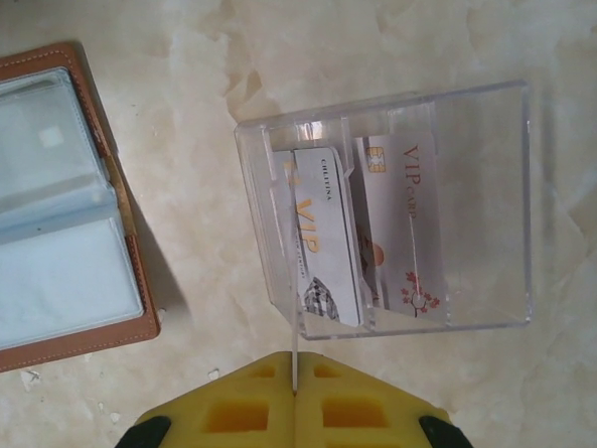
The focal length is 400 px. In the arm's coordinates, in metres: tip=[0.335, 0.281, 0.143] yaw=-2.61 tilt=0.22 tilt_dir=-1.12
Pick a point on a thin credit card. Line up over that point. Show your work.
Thin credit card: at (328, 292)
Where the gripper would land: (290, 245)
Offset right in the picture ≈ 0.018 m
Offset up in the picture ≈ -0.021 m
Picture right, in the arm's axes = (cos(yaw), sin(yaw)) = (cos(-2.61), sin(-2.61)) = (-0.862, -0.507)
Picture up, in the arm's axes = (-sin(yaw), cos(yaw)) = (0.507, -0.862)
Move = offset right × picture right + offset up × picture up = 0.018 × (-0.862, -0.507) + (-0.021) × (0.507, -0.862) = (-0.026, 0.009) m
Target = tip + move = (0.335, 0.281) + (-0.026, 0.009) = (0.309, 0.290) m
Distance to move = √((-0.026)² + 0.009²) = 0.028 m
Lined up before moving (within 0.02 m)? 0.028 ≥ 0.02, so no
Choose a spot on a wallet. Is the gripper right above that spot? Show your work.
Wallet: at (59, 285)
Where the gripper would land: (290, 245)
Offset right in the picture ≈ -0.125 m
Offset up in the picture ≈ -0.025 m
Picture right, in the arm's axes = (cos(yaw), sin(yaw)) = (cos(-2.61), sin(-2.61)) = (-0.862, -0.507)
Picture up, in the arm's axes = (-sin(yaw), cos(yaw)) = (0.507, -0.862)
Move = offset right × picture right + offset up × picture up = -0.125 × (-0.862, -0.507) + (-0.025) × (0.507, -0.862) = (0.095, 0.085) m
Target = tip + move = (0.335, 0.281) + (0.095, 0.085) = (0.430, 0.366) m
Distance to move = √(0.095² + 0.085²) = 0.127 m
Lined up (within 0.02 m)? 0.127 ≥ 0.02, so no
